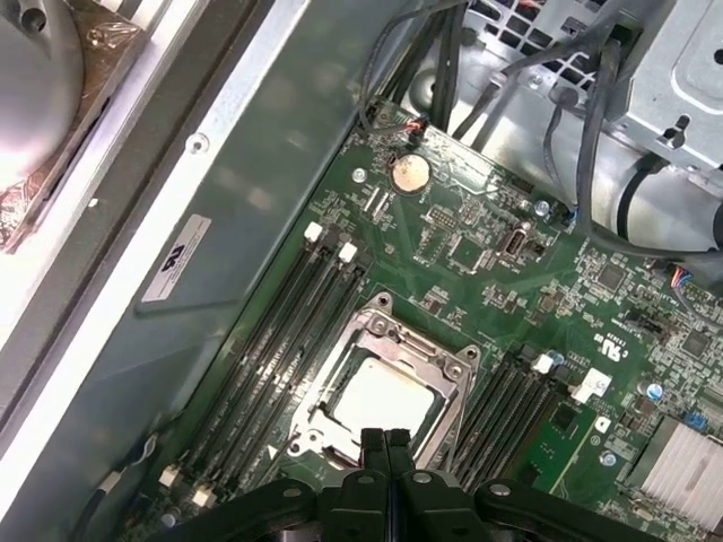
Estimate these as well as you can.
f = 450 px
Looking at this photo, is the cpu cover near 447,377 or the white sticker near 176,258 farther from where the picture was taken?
cpu cover
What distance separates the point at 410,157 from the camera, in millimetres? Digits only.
238
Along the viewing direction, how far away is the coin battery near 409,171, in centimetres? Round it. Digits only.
24
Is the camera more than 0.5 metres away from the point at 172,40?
no
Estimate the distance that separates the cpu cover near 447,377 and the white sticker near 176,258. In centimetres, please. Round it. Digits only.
16
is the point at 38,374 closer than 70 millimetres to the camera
no
